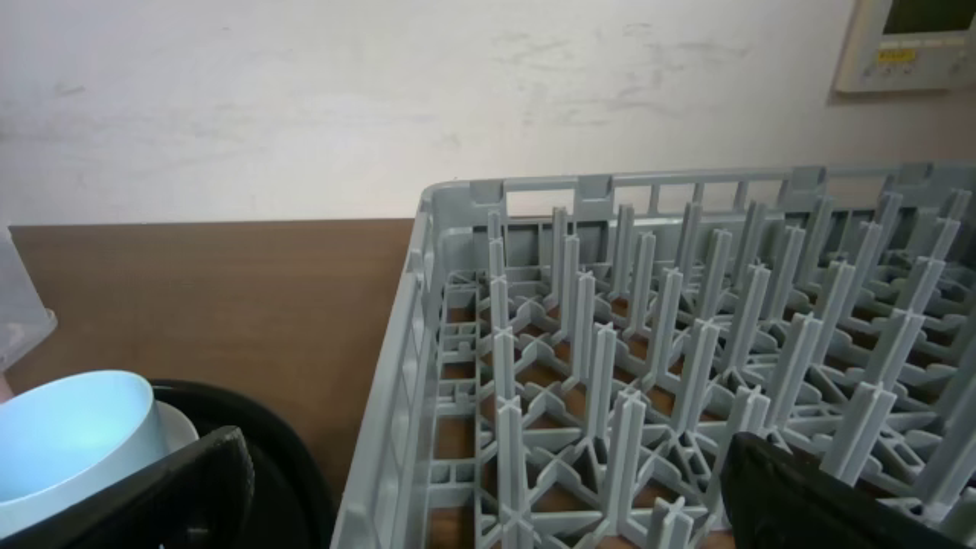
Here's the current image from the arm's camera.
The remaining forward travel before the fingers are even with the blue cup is 0.111 m.
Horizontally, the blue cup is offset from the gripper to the left.
